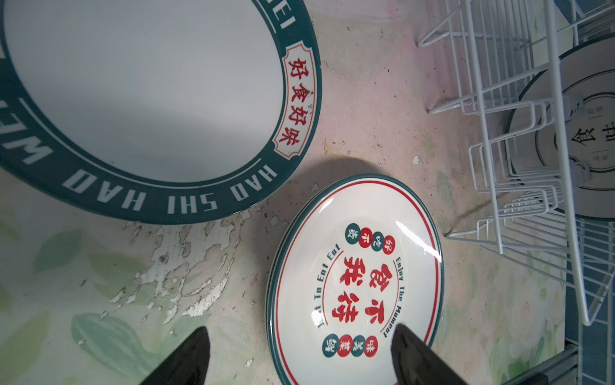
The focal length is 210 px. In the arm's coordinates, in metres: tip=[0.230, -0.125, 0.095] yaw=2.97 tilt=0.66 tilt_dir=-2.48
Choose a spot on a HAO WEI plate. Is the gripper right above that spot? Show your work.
HAO WEI plate: pixel (355, 278)
Going straight down, the gripper lands at: (246, 280)
Gap right in the picture ≈ 0.099 m
Gap up in the picture ≈ -0.009 m
Picture right, in the arm's axes = (cos(yaw), sin(yaw)) = (cos(2.97), sin(2.97)) = (-0.985, 0.171)
Picture up, in the arm's axes = (-sin(yaw), cos(yaw)) = (-0.171, -0.985)
Move = gap right × picture right + gap up × picture up = 0.099 × (-0.985, 0.171) + (-0.009) × (-0.171, -0.985) = (-0.096, 0.026) m
Goal = tip + move = (0.230, -0.125) + (-0.096, 0.026) = (0.134, -0.099) m
Distance to move = √((-0.096)² + 0.026²) = 0.099 m
Lined up (within 0.02 m)? 0.099 ≥ 0.02, so no
